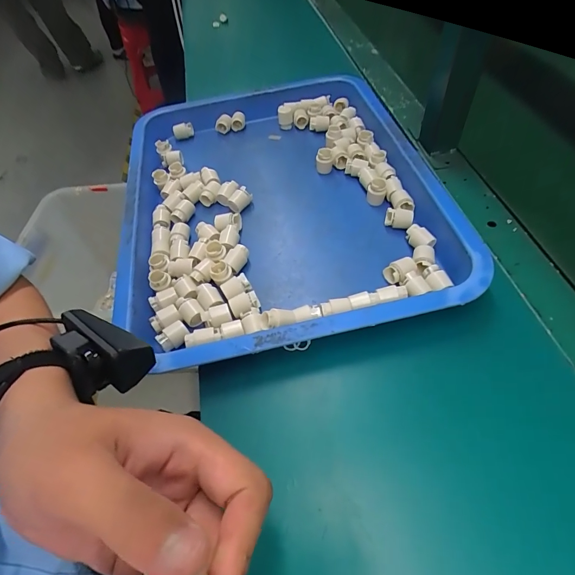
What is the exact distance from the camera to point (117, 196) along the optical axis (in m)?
1.099

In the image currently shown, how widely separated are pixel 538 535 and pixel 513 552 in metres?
0.021

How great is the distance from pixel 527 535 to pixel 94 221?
1275 mm

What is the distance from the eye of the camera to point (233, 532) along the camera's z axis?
0.456ft

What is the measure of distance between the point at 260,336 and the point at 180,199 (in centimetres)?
23.6

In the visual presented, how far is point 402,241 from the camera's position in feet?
1.271

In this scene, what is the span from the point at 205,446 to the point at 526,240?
37.5 centimetres

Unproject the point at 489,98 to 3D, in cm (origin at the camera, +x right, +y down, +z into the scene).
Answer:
(24.8, -23.2, 45.0)

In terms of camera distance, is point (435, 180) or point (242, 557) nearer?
point (242, 557)

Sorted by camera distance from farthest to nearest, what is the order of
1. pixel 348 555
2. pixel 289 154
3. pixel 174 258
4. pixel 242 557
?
pixel 289 154
pixel 174 258
pixel 348 555
pixel 242 557

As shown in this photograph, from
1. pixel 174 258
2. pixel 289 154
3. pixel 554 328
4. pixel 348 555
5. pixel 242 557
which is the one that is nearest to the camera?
pixel 242 557

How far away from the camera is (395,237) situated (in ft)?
1.300

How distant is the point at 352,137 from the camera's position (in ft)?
1.589

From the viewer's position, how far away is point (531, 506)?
0.253 meters

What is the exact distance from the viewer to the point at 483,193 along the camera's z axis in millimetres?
423

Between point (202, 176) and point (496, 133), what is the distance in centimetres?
41.0

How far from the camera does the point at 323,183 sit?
18.53 inches

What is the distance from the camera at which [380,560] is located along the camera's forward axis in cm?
24.5

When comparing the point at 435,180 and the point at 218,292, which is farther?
the point at 435,180

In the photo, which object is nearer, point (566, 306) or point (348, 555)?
point (348, 555)

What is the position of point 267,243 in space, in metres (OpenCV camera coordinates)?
(-0.023, -0.049, 0.411)

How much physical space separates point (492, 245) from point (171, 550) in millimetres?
384

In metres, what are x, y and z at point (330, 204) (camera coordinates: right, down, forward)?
(0.053, -0.101, 0.447)
